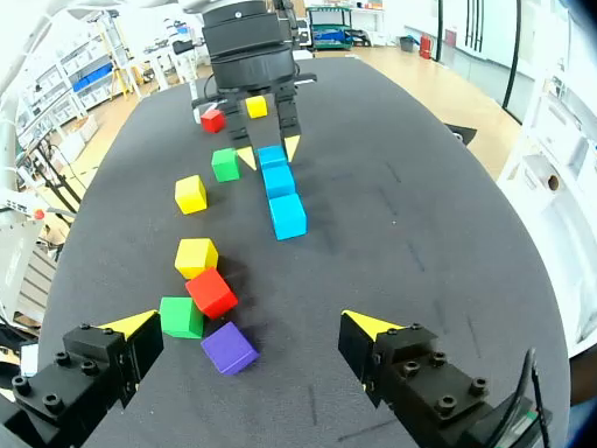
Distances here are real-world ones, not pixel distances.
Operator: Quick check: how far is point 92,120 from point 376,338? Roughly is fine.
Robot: 369 cm.
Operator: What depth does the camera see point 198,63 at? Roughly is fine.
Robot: 308 cm.
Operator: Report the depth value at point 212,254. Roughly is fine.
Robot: 22 cm.
